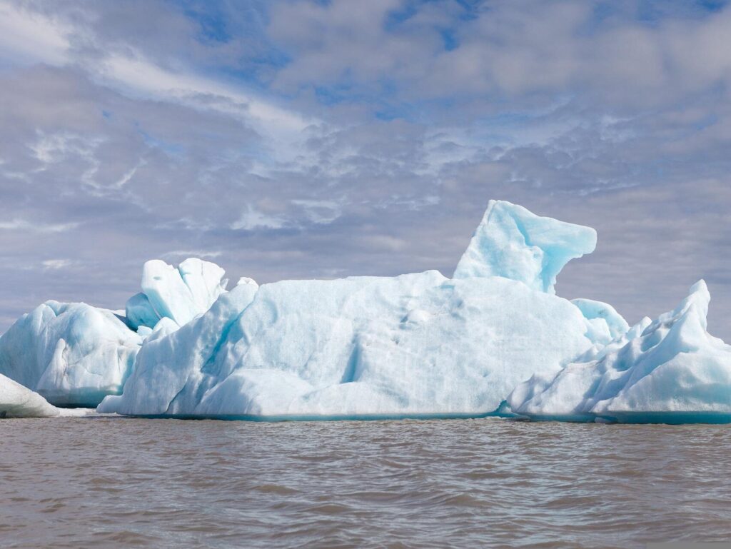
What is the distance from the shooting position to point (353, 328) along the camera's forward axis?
14.8m

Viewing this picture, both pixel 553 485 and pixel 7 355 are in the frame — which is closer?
pixel 553 485

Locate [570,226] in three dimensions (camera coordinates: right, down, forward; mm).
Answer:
(4871, -1139, 17125)

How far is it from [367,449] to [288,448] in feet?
3.31

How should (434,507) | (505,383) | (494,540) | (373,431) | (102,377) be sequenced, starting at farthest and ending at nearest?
(102,377) → (505,383) → (373,431) → (434,507) → (494,540)

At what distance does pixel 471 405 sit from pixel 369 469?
21.5 feet

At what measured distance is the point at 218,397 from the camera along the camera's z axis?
14.1 m

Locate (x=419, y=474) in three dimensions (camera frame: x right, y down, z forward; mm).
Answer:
(473, 1756, 6316)

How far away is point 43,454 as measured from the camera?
880 centimetres

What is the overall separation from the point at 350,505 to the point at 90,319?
18.7 metres

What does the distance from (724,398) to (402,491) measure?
7.11 m

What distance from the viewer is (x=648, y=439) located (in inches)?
346

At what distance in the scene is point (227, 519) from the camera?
4.67 meters

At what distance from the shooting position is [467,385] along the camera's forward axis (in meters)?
13.2

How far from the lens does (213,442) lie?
31.7 feet

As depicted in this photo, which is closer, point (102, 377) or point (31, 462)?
point (31, 462)

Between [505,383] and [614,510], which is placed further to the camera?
[505,383]

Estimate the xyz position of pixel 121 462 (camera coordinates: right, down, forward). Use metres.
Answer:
(-2.61, 2.01, 7.68)

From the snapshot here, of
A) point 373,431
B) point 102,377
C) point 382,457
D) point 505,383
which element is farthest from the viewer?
point 102,377

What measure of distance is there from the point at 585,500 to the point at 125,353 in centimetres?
1815

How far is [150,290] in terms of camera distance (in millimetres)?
22141

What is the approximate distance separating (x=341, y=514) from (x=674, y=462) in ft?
11.8

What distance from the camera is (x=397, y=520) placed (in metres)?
4.52
